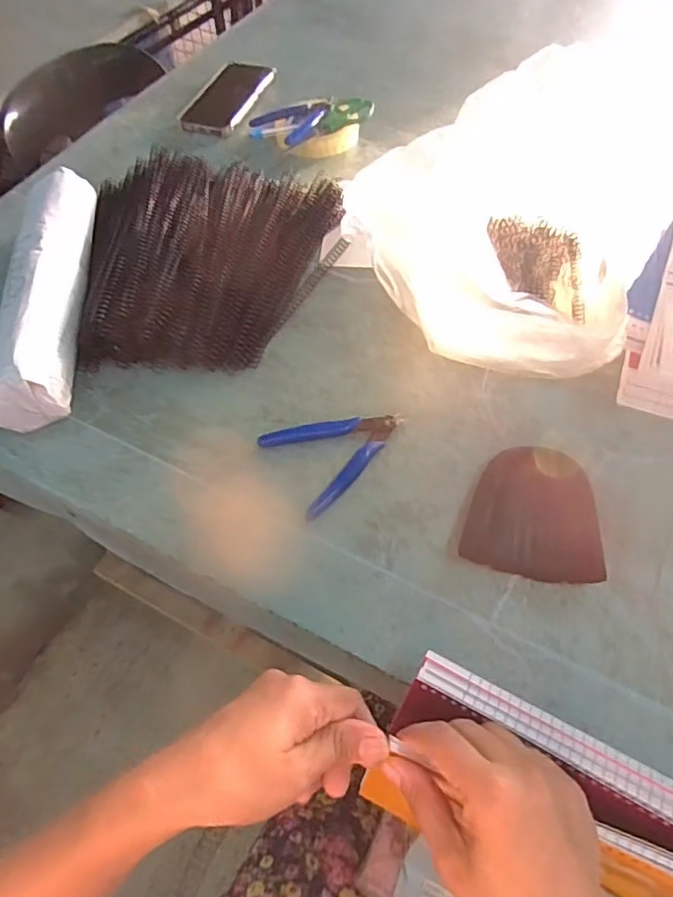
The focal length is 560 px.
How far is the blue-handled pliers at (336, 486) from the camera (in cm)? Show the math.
Opposite edges: (257, 445), (400, 422)
True span across the line of sight ≈ 12.1 cm
Span in pixels = √((400 - 257)² + (445 - 422)²) = 145 px
Depth = focal length · true span / span in pixels = 560 · 12.1 / 145 = 46.7 cm
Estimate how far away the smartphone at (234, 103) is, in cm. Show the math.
Opposite edges: (182, 128), (274, 68)
True span across the line of sight ≈ 15.7 cm
Span in pixels = √((274 - 182)² + (128 - 68)²) = 110 px
Depth = focal length · true span / span in pixels = 560 · 15.7 / 110 = 79.9 cm
